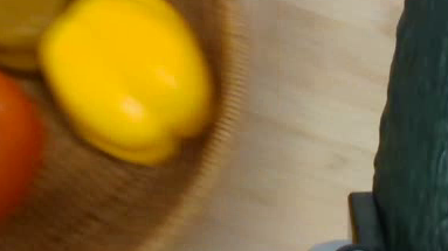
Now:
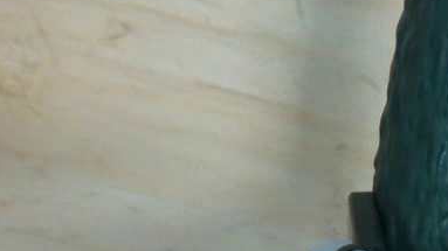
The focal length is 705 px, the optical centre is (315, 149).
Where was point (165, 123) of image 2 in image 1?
hidden
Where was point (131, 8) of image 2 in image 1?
[338, 157]
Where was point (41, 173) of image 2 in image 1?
out of view
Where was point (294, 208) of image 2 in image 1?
out of view
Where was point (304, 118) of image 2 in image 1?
out of view
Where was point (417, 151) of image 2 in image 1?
moved
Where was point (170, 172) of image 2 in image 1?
out of view
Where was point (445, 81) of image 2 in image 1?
moved
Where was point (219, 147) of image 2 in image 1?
out of view
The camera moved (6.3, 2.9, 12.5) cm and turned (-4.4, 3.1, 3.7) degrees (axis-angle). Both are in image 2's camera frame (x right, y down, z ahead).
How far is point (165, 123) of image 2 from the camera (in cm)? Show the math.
In image 1: hidden, so can't triangulate
Depth ≈ 27.2 cm
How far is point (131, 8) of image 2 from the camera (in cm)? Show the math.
In image 1: (338, 157)
Lens distortion: small
Without the rotation = (338, 157) rotated by (4.4, -3.1, -3.7) degrees = (299, 103)
Disparity in x = 299 - 131 = 168 px
Pixels from centre = 299 - 315 = -16 px
Depth = (focal length · move right - pixels from centre · move ahead) / disparity = (705 · 6.3 - (-16) · 12.5) / 168 = (4441.5 - (-200)) / 168 = 4641.5 / 168 = 27.6 cm
